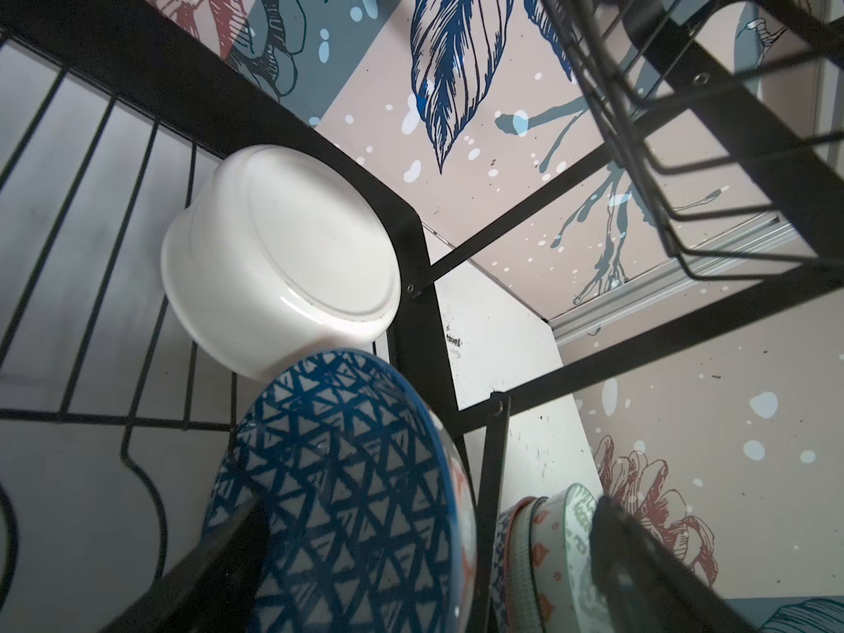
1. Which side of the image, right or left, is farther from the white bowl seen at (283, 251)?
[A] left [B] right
[B] right
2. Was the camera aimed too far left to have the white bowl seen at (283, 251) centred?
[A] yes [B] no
[B] no
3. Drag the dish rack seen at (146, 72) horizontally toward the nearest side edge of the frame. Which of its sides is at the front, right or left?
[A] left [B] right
[A] left
